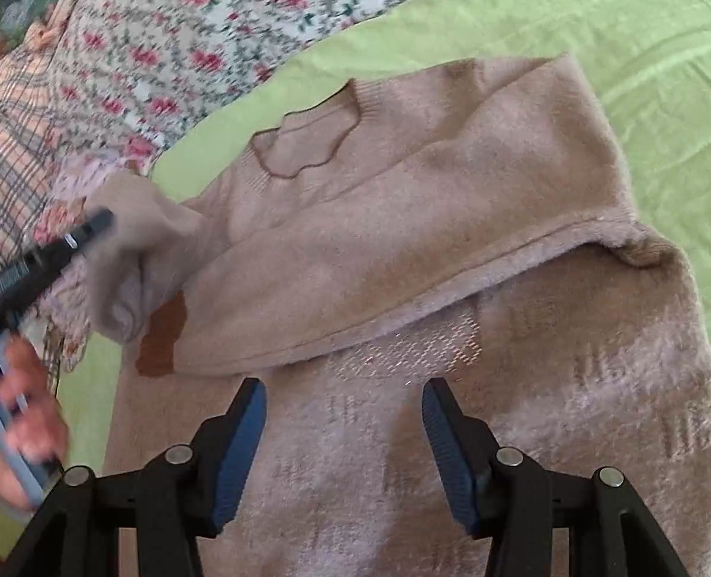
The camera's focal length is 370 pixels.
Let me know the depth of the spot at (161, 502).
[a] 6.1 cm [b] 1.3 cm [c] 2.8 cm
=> a
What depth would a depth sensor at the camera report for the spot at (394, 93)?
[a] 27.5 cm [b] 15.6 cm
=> a
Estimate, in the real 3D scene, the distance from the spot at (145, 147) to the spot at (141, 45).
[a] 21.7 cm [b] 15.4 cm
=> a
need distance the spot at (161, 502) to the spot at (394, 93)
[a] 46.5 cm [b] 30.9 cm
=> b
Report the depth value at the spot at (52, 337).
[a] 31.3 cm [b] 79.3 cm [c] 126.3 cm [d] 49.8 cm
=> d
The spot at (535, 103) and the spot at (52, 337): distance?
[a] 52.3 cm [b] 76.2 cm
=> b
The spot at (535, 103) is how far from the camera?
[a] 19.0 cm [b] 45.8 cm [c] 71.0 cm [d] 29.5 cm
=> a
